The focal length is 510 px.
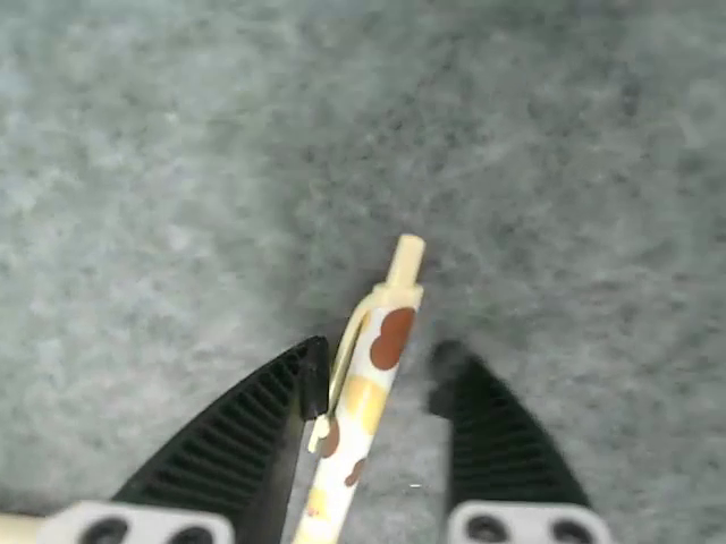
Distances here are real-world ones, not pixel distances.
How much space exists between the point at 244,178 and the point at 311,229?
1.9cm

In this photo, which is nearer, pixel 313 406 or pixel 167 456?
pixel 167 456

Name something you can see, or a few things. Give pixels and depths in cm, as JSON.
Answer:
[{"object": "spotted pen", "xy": [376, 364], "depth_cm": 11.5}]

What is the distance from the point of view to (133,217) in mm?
119

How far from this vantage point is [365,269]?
11.7cm

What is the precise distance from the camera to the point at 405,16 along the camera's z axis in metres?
0.104

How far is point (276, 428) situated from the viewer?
10.0cm

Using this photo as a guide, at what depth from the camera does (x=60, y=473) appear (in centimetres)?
13.9

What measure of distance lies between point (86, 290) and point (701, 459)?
0.153 m

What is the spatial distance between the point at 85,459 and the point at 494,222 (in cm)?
12.3

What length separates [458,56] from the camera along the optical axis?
0.344ft

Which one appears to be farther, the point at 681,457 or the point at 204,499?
the point at 681,457

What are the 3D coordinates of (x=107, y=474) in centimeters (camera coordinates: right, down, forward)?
(-7.2, 5.4, 13.8)

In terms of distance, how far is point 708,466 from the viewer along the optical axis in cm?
12.2

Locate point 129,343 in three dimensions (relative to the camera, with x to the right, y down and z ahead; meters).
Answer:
(-0.061, 0.018, 0.127)

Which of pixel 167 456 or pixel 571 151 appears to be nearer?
pixel 167 456

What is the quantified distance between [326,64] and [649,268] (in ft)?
0.270

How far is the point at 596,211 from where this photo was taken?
0.362 ft
